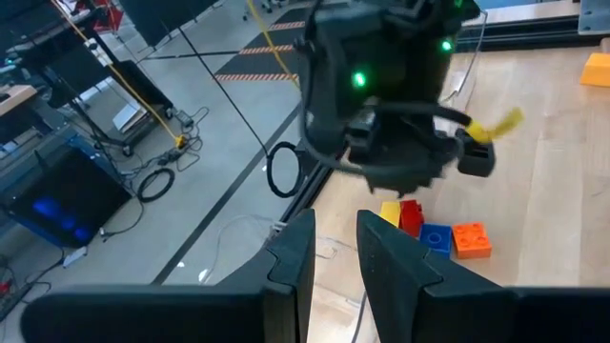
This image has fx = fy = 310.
Which image half, left or right, should the arm drop a lid in so it is on the other side from the blue block at column 435, row 233?
left
If the blue block at column 435, row 233 were pushed a little toward the left edge of the frame, would it get farther from the centre?
no
